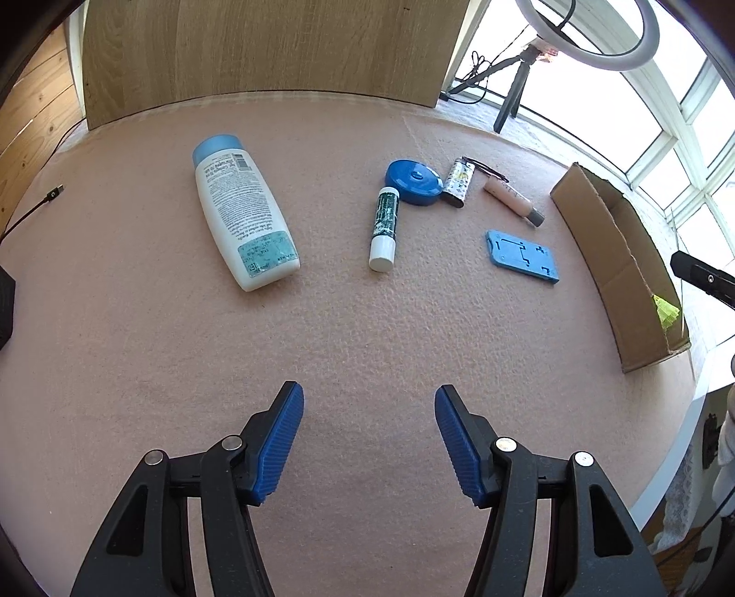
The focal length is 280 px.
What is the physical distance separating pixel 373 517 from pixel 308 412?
0.066 m

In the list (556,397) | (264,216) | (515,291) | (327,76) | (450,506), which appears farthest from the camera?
(327,76)

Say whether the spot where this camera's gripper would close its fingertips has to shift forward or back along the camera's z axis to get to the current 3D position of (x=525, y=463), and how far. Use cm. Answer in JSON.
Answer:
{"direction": "back", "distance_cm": 6.6}

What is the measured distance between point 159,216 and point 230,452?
0.187 metres

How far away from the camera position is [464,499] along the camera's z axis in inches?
5.11

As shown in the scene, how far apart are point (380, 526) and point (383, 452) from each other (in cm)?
4.2

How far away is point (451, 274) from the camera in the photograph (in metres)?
0.195

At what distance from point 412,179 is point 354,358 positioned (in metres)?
0.154

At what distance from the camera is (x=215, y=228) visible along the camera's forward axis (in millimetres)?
145

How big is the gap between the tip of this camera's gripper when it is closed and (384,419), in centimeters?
2.6

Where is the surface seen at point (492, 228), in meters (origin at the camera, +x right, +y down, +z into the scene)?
(0.112, -0.078, 0.232)

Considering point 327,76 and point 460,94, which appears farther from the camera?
point 460,94

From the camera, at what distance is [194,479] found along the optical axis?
0.199 ft

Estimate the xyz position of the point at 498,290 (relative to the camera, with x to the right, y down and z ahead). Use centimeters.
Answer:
(9.8, -1.8, 20.0)

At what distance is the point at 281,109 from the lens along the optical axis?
253mm

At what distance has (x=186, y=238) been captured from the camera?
0.521 feet

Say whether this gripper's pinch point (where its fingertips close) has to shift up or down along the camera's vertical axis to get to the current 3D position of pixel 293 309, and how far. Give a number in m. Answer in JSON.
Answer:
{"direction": "up", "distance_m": 0.037}

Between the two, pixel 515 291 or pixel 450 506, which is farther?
pixel 515 291

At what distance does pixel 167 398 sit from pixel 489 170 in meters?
0.345

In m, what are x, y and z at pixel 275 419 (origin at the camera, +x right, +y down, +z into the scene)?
(-0.033, 0.037, 0.090)

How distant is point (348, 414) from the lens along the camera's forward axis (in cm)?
13.9

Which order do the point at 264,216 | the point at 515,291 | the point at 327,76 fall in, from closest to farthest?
1. the point at 264,216
2. the point at 515,291
3. the point at 327,76

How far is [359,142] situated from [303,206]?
0.375ft

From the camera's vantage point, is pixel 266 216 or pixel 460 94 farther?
pixel 460 94

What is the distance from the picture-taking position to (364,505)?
12.0cm

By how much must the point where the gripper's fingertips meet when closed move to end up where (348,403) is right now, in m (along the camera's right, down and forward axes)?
(-0.010, 0.012, 0.011)

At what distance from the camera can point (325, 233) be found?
185 mm
